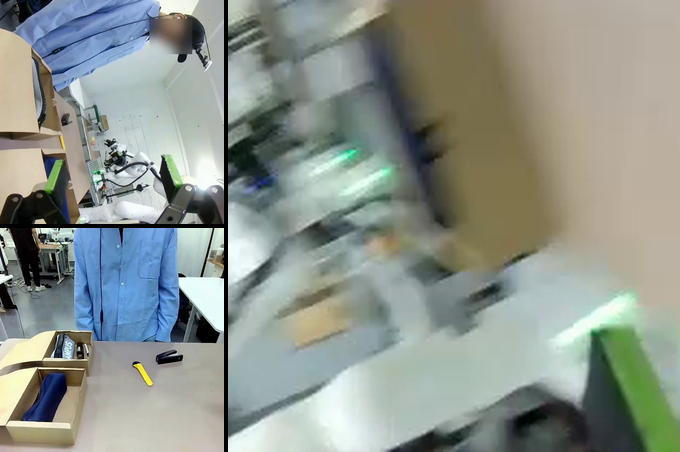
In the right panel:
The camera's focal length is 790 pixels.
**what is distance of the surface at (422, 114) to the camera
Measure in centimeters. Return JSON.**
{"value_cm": 60.9}

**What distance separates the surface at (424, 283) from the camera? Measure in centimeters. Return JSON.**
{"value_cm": 263.1}

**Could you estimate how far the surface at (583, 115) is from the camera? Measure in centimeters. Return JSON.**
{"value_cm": 53.5}

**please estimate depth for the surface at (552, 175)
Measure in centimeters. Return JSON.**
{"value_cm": 63.6}

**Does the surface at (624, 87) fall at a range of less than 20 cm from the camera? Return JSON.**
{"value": false}

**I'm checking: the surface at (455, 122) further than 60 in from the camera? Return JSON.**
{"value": false}

